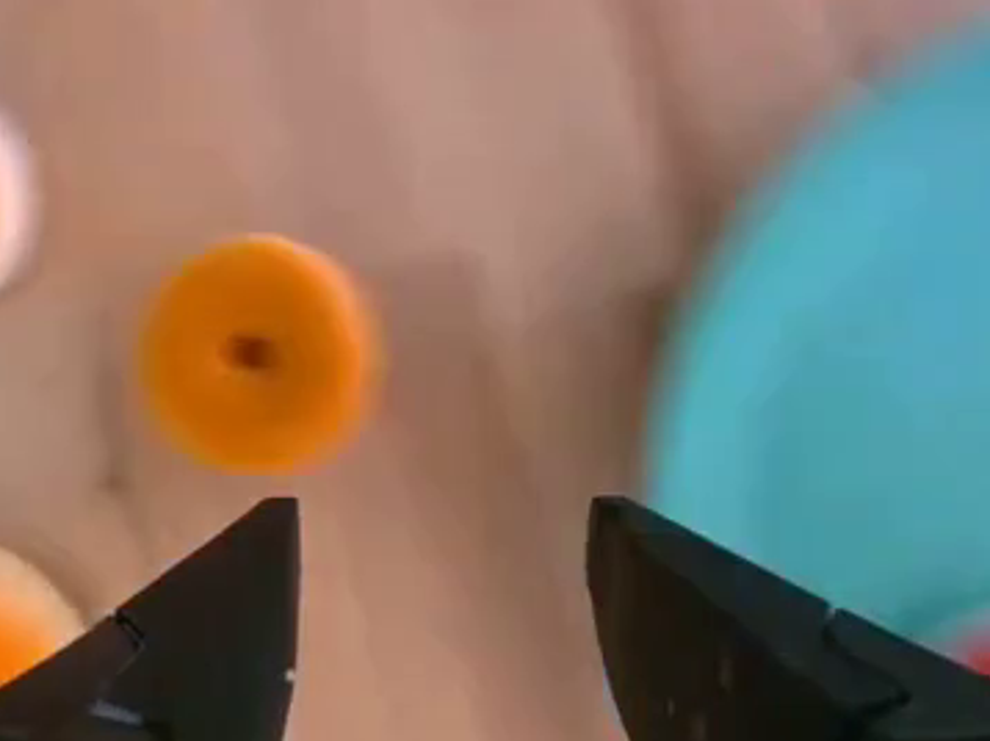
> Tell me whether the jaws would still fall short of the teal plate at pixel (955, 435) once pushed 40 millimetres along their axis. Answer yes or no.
yes
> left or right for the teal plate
right
